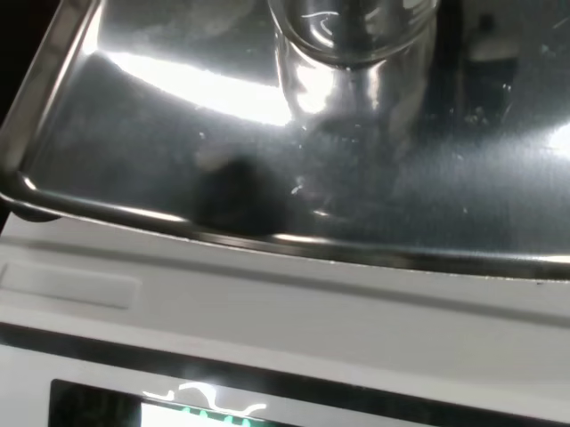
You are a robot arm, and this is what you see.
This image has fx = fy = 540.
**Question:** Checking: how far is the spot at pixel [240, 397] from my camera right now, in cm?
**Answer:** around 13.4 cm

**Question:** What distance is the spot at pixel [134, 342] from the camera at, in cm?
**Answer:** around 13.9 cm

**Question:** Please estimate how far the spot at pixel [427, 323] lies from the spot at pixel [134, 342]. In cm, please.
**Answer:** around 7.4 cm

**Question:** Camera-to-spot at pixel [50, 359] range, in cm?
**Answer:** around 14.1 cm

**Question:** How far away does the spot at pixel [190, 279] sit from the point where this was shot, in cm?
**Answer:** around 14.4 cm

